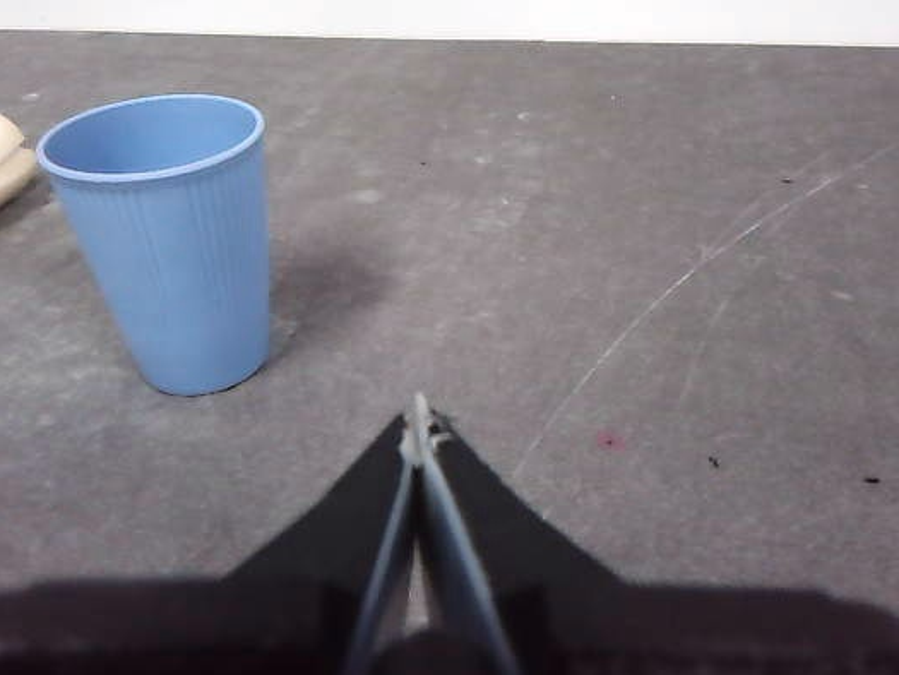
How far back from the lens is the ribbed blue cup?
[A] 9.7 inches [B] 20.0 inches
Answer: A
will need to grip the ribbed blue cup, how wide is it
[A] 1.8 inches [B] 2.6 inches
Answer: B
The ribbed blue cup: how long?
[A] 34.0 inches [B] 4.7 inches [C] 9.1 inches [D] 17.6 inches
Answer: B
